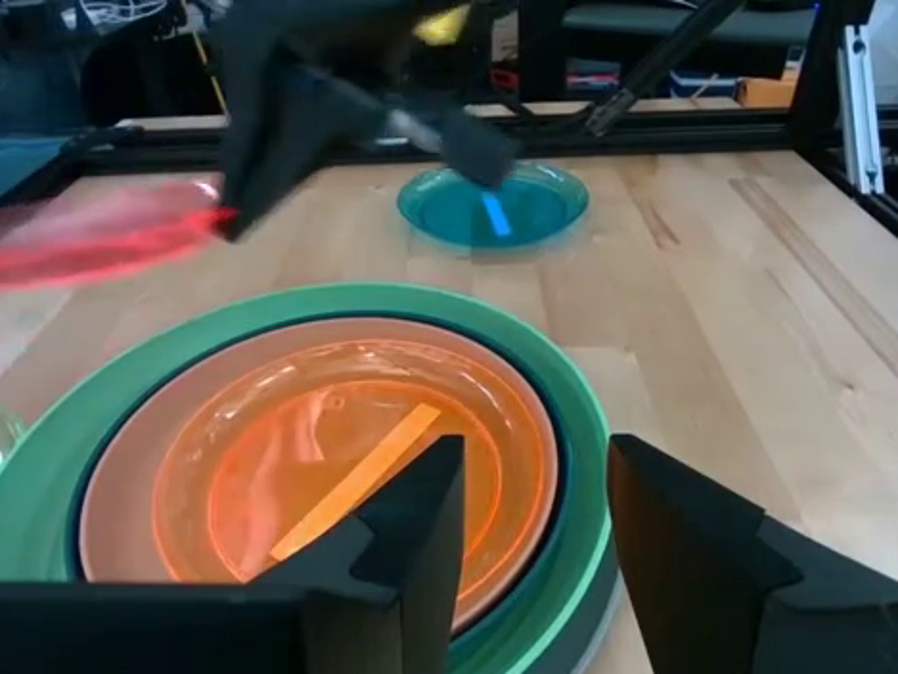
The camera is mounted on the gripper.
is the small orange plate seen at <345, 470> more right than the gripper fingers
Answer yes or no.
no
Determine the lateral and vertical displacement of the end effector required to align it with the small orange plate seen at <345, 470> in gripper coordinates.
The gripper should go 2.7 in to the left and 3.4 in down.
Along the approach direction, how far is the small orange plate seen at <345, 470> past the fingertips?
Something like 5.5 in.
